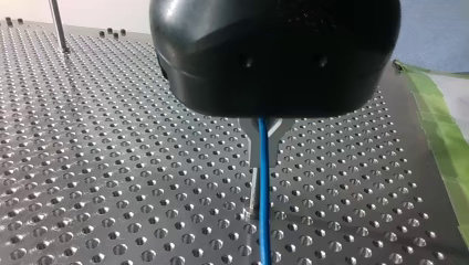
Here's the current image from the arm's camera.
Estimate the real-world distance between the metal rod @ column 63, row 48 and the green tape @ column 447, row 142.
57.7 centimeters
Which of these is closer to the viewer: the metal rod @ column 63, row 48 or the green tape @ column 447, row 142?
the green tape
